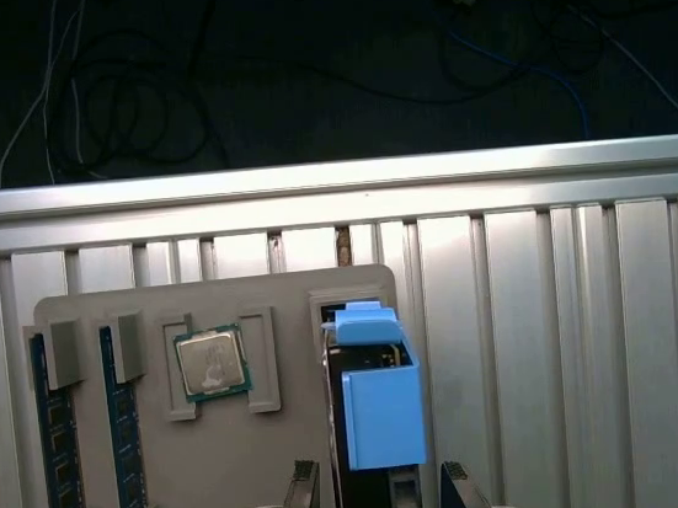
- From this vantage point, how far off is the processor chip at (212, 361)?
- 26.5 centimetres.
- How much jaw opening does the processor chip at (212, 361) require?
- 3.5 centimetres.
